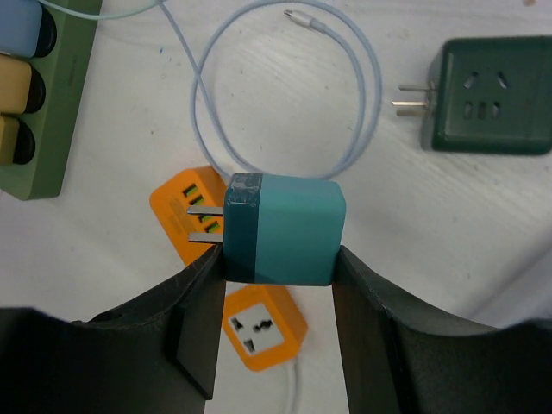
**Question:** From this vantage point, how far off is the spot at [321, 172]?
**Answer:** 24.8 cm

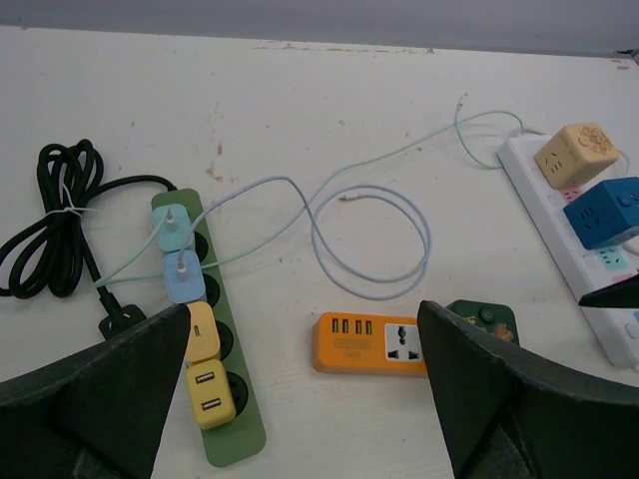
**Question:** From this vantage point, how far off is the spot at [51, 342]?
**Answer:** 32.1 cm

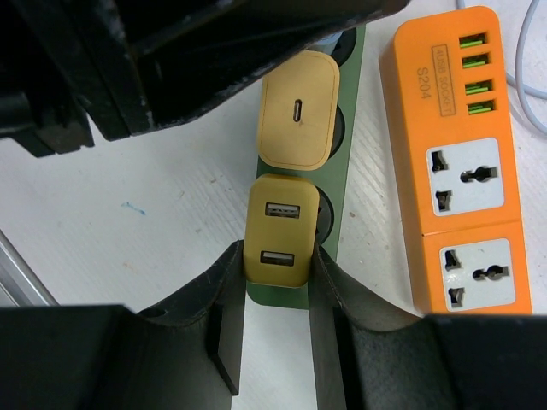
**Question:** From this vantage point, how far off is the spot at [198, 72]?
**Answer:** 7.5 cm

